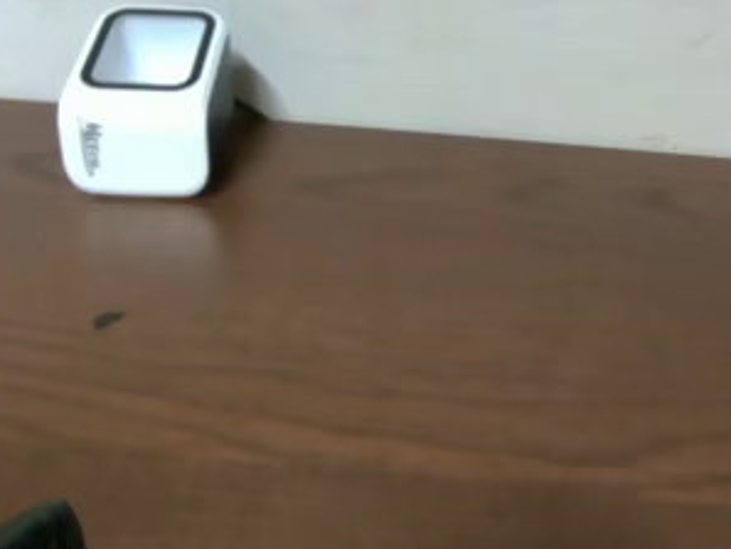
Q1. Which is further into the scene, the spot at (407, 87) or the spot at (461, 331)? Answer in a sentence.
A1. The spot at (407, 87) is more distant.

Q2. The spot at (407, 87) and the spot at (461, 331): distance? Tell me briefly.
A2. Close to 25.6 cm.

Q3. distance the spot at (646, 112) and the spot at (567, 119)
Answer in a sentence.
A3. It comes to 5.7 cm.

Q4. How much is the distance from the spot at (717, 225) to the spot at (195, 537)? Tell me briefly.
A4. approx 36.1 cm

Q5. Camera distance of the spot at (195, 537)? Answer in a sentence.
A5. The camera is 29.4 cm from the spot at (195, 537).

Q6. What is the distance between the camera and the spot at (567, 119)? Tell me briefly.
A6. 57.6 cm.

